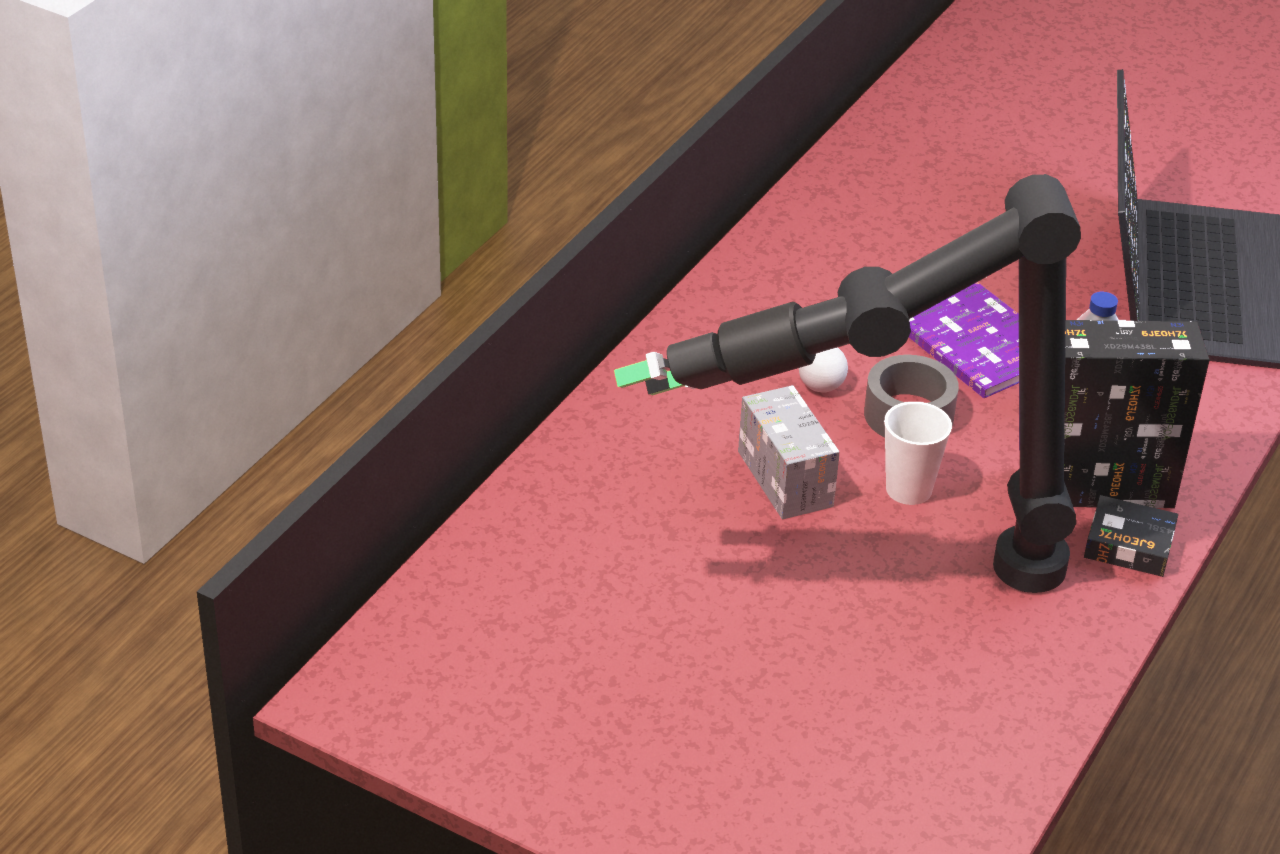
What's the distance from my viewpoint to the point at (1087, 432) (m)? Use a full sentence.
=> The point at (1087, 432) appears at a camera distance of 2.54 m.
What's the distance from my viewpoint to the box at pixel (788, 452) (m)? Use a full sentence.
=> The box at pixel (788, 452) appears at a camera distance of 2.54 m.
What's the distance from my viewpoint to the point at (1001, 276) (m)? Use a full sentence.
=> The point at (1001, 276) appears at a camera distance of 2.94 m.
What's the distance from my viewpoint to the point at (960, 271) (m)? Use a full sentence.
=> The point at (960, 271) appears at a camera distance of 2.21 m.
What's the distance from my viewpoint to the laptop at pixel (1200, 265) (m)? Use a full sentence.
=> The laptop at pixel (1200, 265) appears at a camera distance of 2.95 m.
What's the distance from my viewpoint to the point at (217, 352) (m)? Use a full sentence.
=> The point at (217, 352) appears at a camera distance of 3.74 m.
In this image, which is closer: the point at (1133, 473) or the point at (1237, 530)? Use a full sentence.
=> In the comparison between the point at (1133, 473) and the point at (1237, 530), the closer to the camera is the point at (1133, 473).
